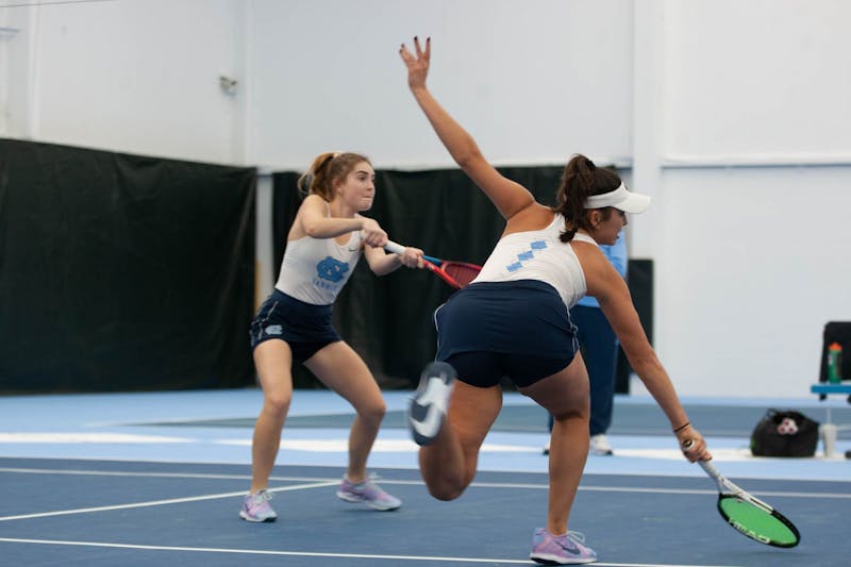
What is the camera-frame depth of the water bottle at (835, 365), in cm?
1602.2
